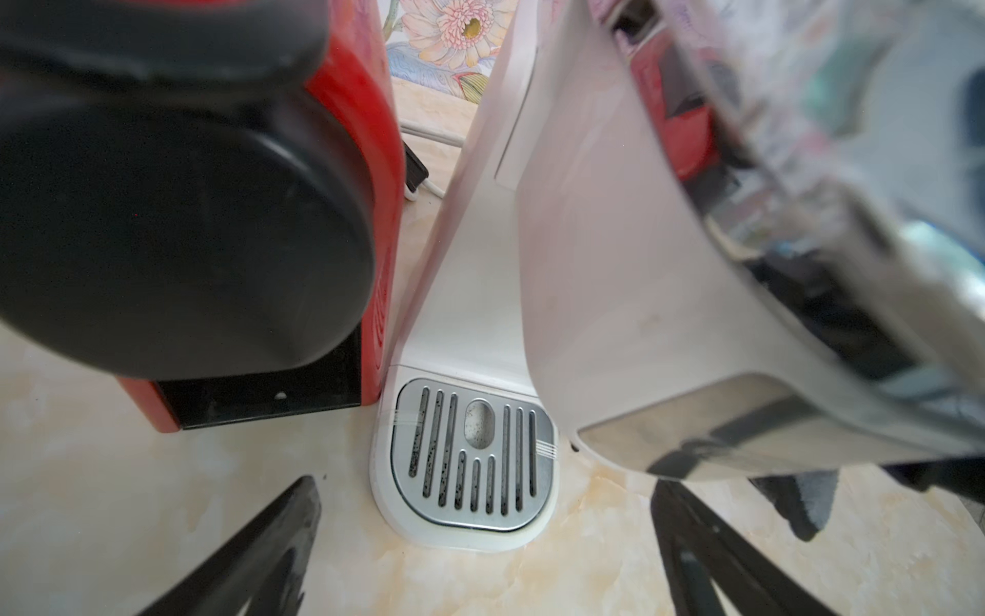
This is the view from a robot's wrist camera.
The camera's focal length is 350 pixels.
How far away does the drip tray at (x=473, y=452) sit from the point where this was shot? It's 20.1 cm away.
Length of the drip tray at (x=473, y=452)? Roughly 9.9 cm.
